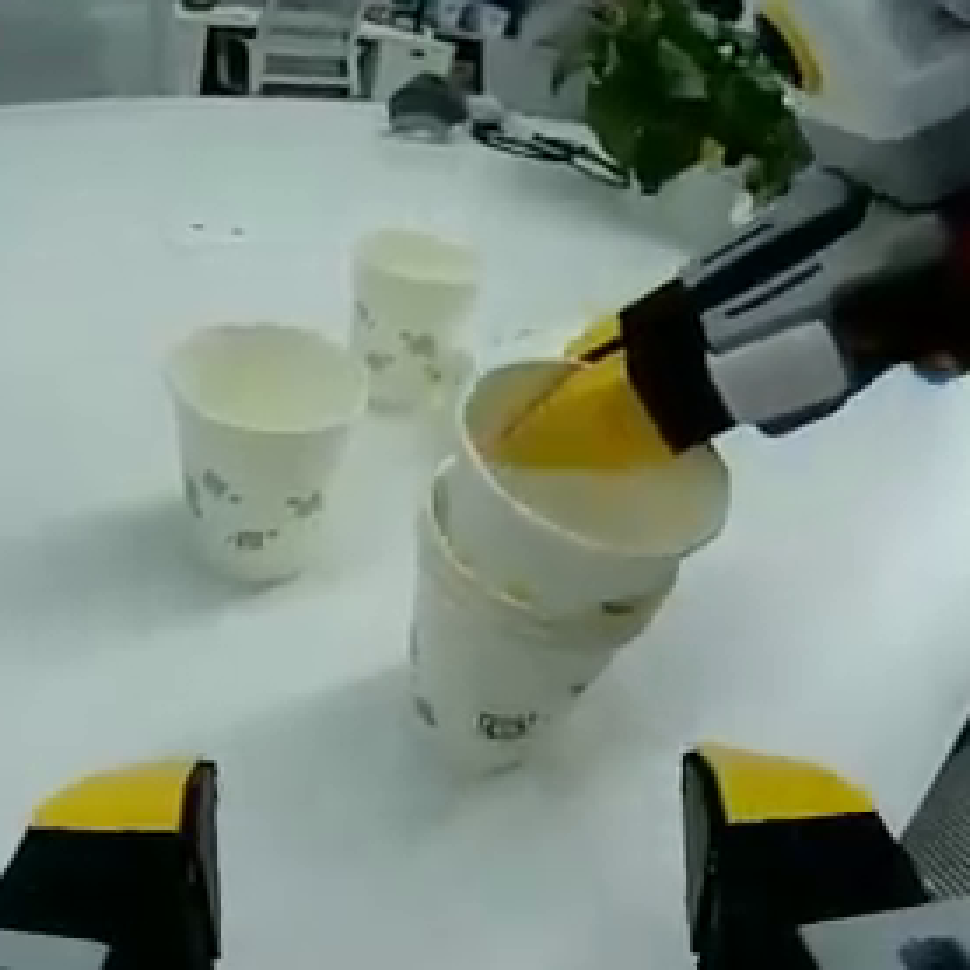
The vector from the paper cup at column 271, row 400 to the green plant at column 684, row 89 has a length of 0.692 meters.
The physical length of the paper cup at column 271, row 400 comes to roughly 0.099 meters.
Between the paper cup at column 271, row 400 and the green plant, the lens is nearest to the paper cup.
